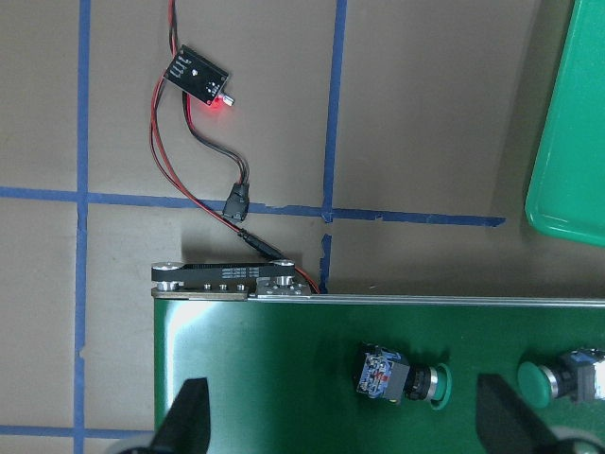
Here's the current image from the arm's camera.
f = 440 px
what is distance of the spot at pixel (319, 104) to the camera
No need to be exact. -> 43 centimeters
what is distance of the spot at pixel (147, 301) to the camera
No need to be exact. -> 44 centimeters
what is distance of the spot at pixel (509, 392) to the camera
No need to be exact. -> 13 centimeters
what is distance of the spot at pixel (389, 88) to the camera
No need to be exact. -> 43 centimeters
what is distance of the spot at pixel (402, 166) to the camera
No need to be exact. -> 44 centimeters
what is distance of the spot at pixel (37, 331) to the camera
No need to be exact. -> 43 centimeters
